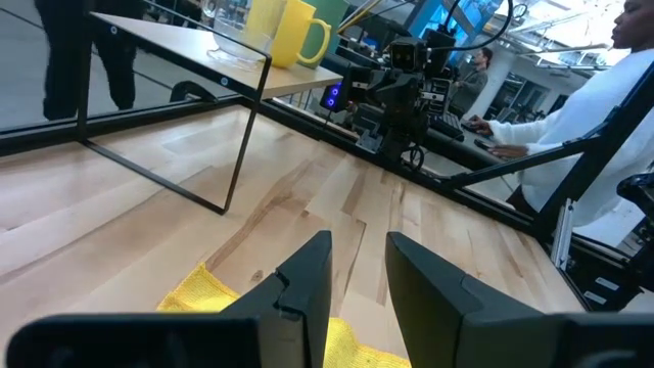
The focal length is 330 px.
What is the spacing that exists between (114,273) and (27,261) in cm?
5.7

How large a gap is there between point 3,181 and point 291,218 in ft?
0.870

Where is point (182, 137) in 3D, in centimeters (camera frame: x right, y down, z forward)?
(-22.1, -7.5, 49.3)

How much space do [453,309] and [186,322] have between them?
0.047 metres

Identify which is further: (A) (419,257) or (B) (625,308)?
(B) (625,308)

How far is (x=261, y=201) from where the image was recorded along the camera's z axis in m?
0.399

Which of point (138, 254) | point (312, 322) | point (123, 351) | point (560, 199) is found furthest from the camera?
point (560, 199)

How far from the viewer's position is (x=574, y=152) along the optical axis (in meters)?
0.671

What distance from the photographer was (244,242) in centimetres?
32.7

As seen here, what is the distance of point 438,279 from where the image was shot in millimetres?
71

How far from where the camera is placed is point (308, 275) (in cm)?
7.3

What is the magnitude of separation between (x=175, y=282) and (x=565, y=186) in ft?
2.498

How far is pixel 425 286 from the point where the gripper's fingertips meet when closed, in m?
0.038

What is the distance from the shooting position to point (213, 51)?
385 mm

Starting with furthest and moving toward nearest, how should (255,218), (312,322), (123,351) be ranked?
(255,218) > (312,322) > (123,351)

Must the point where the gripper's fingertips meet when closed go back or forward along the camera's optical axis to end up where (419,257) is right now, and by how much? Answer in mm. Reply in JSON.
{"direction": "back", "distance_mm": 26}

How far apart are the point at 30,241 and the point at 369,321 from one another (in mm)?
289

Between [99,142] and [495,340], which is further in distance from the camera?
[99,142]

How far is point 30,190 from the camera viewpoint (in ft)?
0.935

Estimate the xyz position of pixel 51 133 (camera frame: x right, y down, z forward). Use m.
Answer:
(-0.318, -0.062, 0.374)

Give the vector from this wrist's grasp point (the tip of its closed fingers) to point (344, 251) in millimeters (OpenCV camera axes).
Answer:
(8, 57, 283)

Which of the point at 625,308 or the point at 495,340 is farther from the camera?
the point at 625,308

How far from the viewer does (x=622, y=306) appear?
769 mm

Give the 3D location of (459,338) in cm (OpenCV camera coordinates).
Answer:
(2.3, 2.7, 5.9)

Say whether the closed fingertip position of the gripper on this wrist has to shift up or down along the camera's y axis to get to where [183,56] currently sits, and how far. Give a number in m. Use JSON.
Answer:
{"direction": "up", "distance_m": 0.153}

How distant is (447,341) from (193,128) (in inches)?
21.10

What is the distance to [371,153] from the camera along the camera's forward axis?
2.376ft
